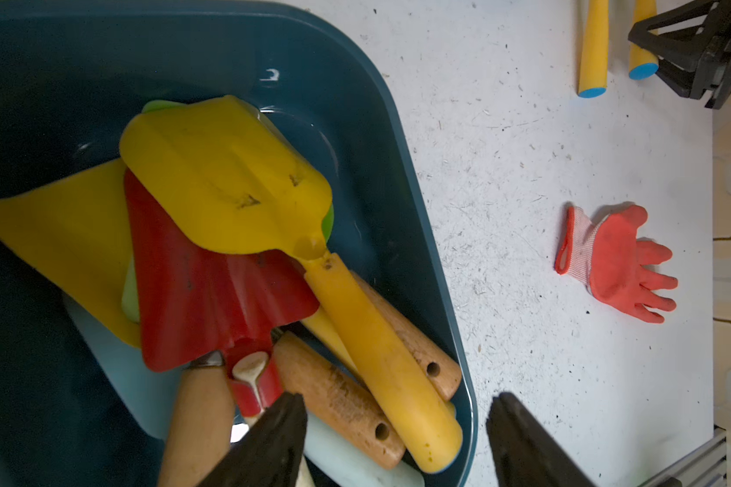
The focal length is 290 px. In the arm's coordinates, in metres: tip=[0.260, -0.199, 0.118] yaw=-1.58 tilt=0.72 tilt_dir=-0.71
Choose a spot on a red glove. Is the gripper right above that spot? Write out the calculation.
Red glove: at (603, 256)
Where the gripper would land: (357, 370)
Offset right in the picture ~ 0.315 m
Offset up in the picture ~ 0.049 m
Picture right, in the arm's axes = (cos(yaw), sin(yaw)) = (cos(-1.58), sin(-1.58)) = (-0.009, -1.000)
Picture up, in the arm's axes = (-sin(yaw), cos(yaw)) = (1.000, -0.009)
Move = offset right * picture right + offset up * picture up = 0.315 * (-0.009, -1.000) + 0.049 * (1.000, -0.009) = (0.046, -0.315) m
Target = tip + move = (0.260, -0.199) + (0.046, -0.315) = (0.306, -0.514) m
Length of the move = sqrt(0.046**2 + (-0.315)**2) = 0.318 m
Lined up (within 0.02 m)? 0.318 >= 0.02, so no
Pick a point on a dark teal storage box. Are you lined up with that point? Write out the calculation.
Dark teal storage box: at (78, 59)
Where the gripper would land: (357, 370)
Offset right in the picture ~ -0.100 m
Offset up in the picture ~ 0.114 m
Picture right, in the arm's axes = (cos(yaw), sin(yaw)) = (cos(-1.58), sin(-1.58)) = (-0.009, -1.000)
Picture up, in the arm's axes = (-sin(yaw), cos(yaw)) = (1.000, -0.009)
Move = offset right * picture right + offset up * picture up = -0.100 * (-0.009, -1.000) + 0.114 * (1.000, -0.009) = (0.115, 0.099) m
Target = tip + move = (0.260, -0.199) + (0.115, 0.099) = (0.375, -0.100) m
Length of the move = sqrt(0.115**2 + 0.099**2) = 0.152 m
Lined up (within 0.02 m)? 0.152 >= 0.02, so no
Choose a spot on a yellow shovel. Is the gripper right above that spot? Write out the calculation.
Yellow shovel: at (247, 198)
Where the gripper would land: (357, 370)
Offset right in the picture ~ -0.045 m
Offset up in the picture ~ 0.070 m
Picture right, in the arm's axes = (cos(yaw), sin(yaw)) = (cos(-1.58), sin(-1.58)) = (-0.009, -1.000)
Picture up, in the arm's axes = (-sin(yaw), cos(yaw)) = (1.000, -0.009)
Move = offset right * picture right + offset up * picture up = -0.045 * (-0.009, -1.000) + 0.070 * (1.000, -0.009) = (0.070, 0.044) m
Target = tip + move = (0.260, -0.199) + (0.070, 0.044) = (0.330, -0.155) m
Length of the move = sqrt(0.070**2 + 0.044**2) = 0.083 m
Lined up (within 0.02 m)? 0.083 >= 0.02, so no
